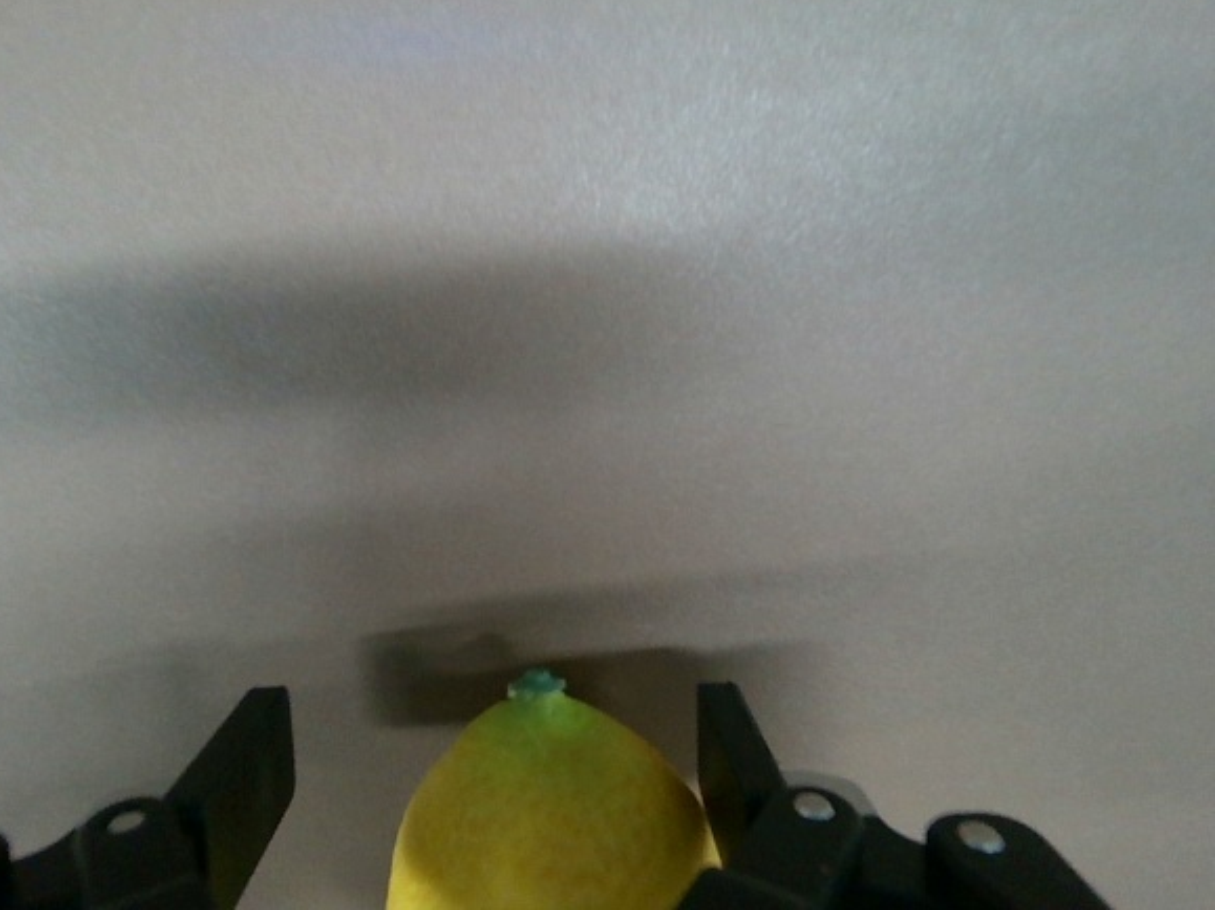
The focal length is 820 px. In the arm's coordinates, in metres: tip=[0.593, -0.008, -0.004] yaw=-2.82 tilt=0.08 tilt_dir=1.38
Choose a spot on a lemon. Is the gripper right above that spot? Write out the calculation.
Lemon: at (548, 804)
Going straight down, the gripper lands at: (495, 705)
Error right in the picture ≈ 0.012 m
Error up in the picture ≈ 0.004 m
Picture right, in the arm's axes = (cos(yaw), sin(yaw)) = (cos(-2.82), sin(-2.82)) = (-0.949, -0.316)
Picture up, in the arm's axes = (-sin(yaw), cos(yaw)) = (0.316, -0.949)
Move = error right · picture right + error up · picture up = 0.012 · (-0.949, -0.316) + 0.004 · (0.316, -0.949) = (-0.010, -0.008) m
Target = tip + move = (0.593, -0.008) + (-0.010, -0.008) = (0.583, -0.016) m
Distance to move = √((-0.010)² + (-0.008)²) = 0.013 m
Lined up (within 0.02 m)? 0.013 < 0.02, so yes
